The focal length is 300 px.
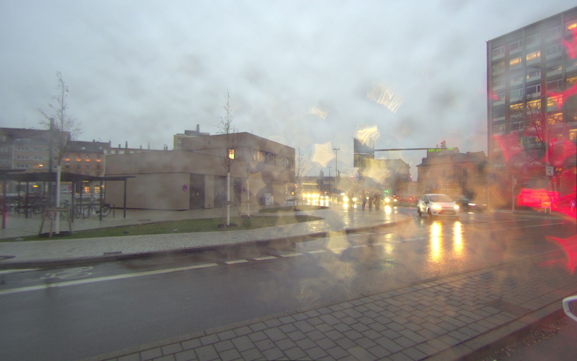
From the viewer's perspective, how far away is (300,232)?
993 cm

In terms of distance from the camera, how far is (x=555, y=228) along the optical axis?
77.3 ft

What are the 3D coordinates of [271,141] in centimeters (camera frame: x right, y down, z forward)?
(-239, -488, 3657)

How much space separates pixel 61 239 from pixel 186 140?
2650cm

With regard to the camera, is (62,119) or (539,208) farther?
(539,208)

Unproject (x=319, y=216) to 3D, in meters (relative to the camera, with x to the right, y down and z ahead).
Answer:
(1.69, 1.87, 17.25)

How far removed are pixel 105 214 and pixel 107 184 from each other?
9.23 meters

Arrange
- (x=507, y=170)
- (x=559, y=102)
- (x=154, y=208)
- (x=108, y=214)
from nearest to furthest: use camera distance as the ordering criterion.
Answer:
(x=559, y=102), (x=108, y=214), (x=154, y=208), (x=507, y=170)

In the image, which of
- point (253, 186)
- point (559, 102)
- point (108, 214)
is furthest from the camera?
point (253, 186)

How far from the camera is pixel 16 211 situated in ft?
63.7

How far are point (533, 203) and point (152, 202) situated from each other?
31332mm

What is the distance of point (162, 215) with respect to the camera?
18670 millimetres

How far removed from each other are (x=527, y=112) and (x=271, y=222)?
1836 inches

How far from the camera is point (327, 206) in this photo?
26403 mm

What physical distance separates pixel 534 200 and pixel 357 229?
21.9m

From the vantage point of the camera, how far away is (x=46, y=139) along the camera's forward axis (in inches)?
441

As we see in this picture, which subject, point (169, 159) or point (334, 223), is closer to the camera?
point (334, 223)

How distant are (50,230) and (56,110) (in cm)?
432

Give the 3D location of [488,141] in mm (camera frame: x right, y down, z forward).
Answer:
(48697, -9665, 72879)

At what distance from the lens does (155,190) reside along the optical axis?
23.9 metres

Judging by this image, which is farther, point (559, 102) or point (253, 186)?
point (253, 186)

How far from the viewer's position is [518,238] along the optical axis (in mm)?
24918

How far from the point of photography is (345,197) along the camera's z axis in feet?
92.5
